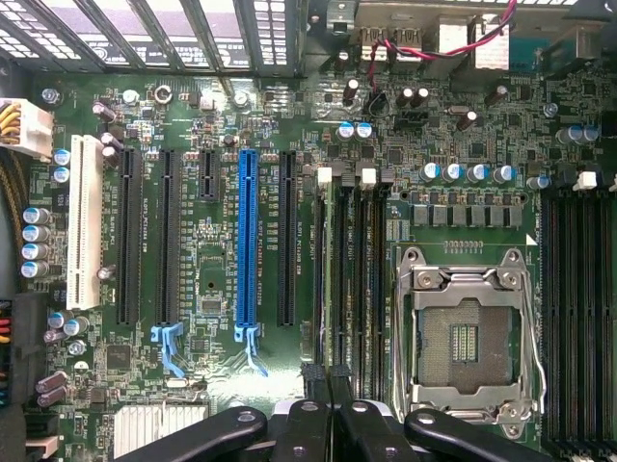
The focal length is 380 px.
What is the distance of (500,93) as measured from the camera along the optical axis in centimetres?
19.8

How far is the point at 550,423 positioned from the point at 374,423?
168mm

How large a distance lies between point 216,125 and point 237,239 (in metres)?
0.062

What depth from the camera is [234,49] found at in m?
0.179

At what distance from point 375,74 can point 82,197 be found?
0.540 feet

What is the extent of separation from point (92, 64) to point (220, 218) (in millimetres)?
102

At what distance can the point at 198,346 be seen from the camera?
0.653 feet

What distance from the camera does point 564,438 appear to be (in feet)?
0.662

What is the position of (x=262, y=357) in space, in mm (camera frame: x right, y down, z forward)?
(-24, 65, 200)

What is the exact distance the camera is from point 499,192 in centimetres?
20.8

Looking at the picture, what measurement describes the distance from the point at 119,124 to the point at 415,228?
0.552 feet

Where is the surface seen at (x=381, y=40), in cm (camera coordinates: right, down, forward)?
(3.7, -9.9, 19.1)

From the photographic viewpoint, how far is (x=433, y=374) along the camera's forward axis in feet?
0.658

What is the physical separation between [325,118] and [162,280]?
0.399 feet

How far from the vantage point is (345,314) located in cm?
20.1

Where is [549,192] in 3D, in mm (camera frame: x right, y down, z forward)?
(132, -24, 206)

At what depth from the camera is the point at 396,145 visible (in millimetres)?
207

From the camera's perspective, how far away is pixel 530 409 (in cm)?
20.2
